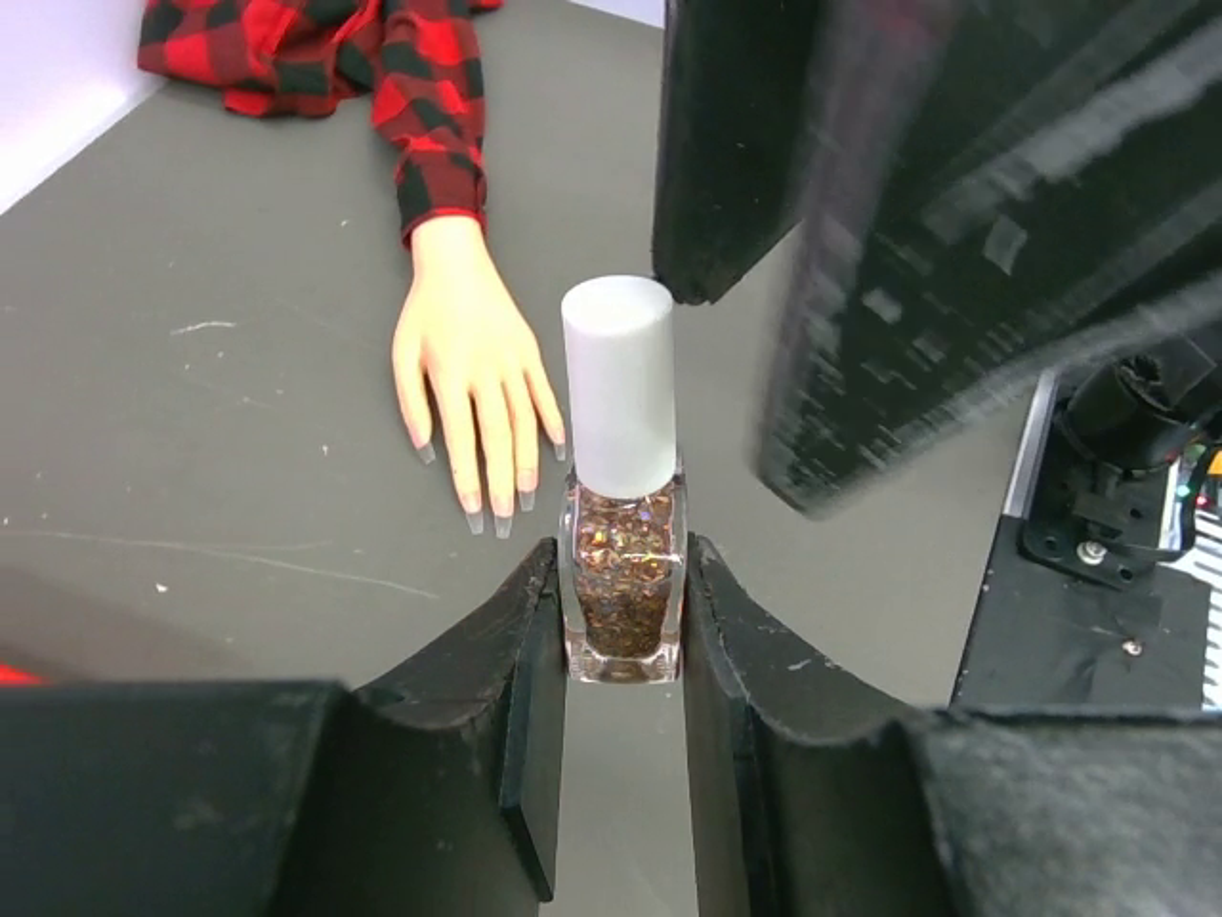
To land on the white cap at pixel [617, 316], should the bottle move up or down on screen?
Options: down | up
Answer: up
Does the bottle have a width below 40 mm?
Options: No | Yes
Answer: Yes
